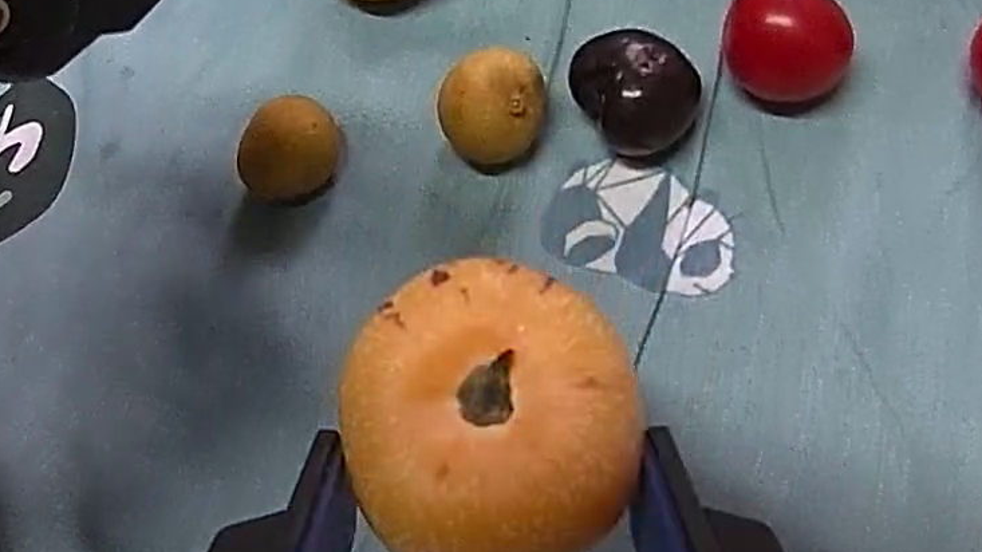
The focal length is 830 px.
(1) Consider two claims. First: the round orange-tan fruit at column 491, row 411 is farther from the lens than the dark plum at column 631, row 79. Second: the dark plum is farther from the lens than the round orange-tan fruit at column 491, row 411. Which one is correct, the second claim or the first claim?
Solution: the second claim
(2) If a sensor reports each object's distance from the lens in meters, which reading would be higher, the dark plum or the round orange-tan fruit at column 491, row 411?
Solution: the dark plum
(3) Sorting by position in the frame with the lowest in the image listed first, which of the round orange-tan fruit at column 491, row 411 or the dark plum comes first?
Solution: the round orange-tan fruit
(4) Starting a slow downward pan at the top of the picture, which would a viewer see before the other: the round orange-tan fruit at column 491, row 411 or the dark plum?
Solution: the dark plum
